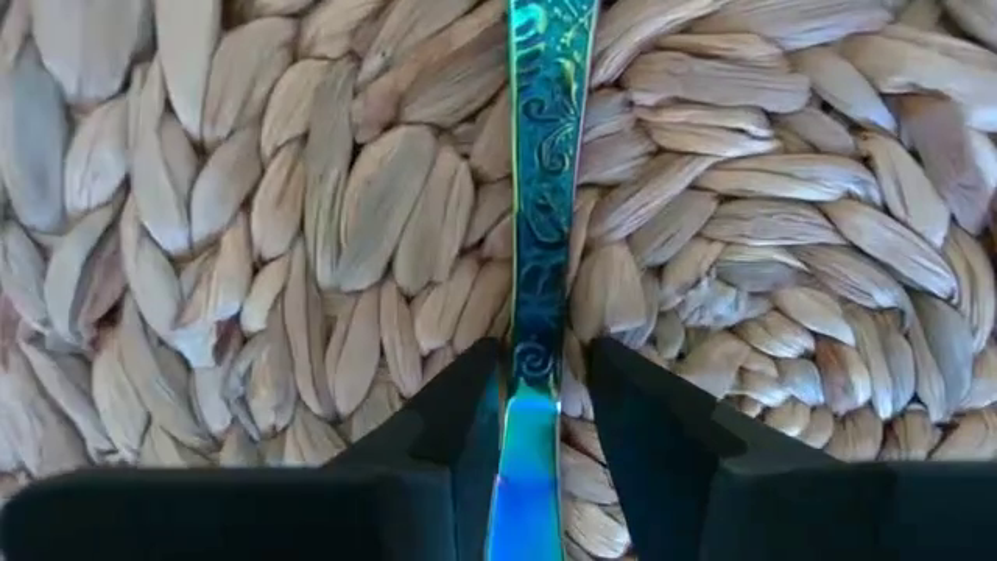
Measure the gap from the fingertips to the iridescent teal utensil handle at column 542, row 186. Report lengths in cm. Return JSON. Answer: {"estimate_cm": 3.9}
